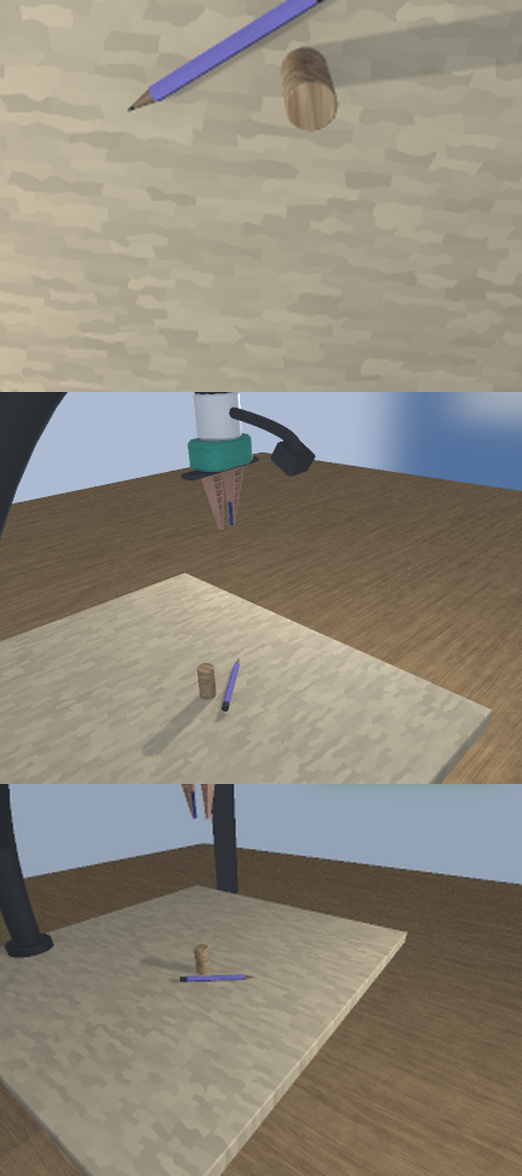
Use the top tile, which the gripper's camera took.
The distance between the lens and the pencil at [241, 40] is 14.8 in.
The cylinder at [307, 89] is at a depth of 13.6 in.
Depth comparison of the point at [467, 351] and the point at [477, 166]: the farther is the point at [467, 351].
From the camera's viewpoint, the closer of the point at [311, 383] and the point at [372, 29] is the point at [372, 29].
By my estimate, the point at [320, 294] is 19.0 in from the camera.
The point at [188, 291] is at a depth of 18.9 in.
